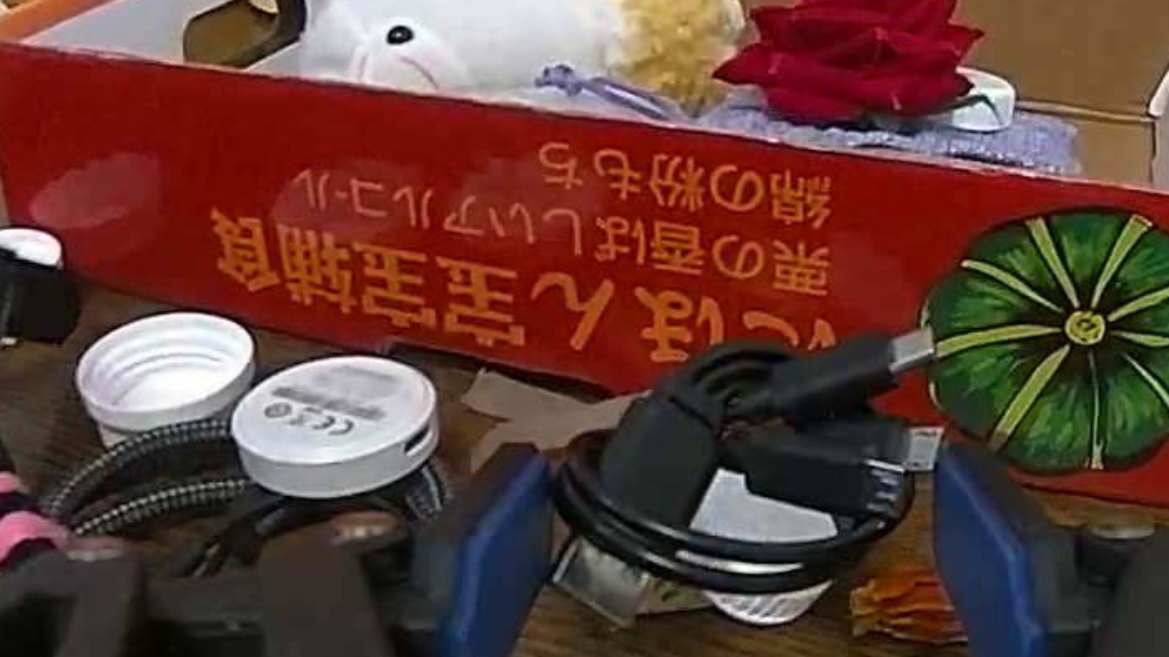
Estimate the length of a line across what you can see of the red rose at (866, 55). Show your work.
Real span ≈ 4.8 cm
Endpoints: (782, 5), (950, 104)
Apparent span = √((950 - 782)² + (104 - 5)²) = 195 px
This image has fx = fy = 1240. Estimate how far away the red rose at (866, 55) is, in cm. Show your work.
Depth = focal length · real span / apparent span = 1240 · 4.8 / 195 = 30.5 cm
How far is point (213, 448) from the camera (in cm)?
23.0
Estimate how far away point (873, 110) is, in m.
0.28
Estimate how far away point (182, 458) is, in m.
0.23
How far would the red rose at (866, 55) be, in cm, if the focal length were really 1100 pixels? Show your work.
Depth = focal length · real span / apparent span = 1100 · 4.8 / 195 = 27.1 cm
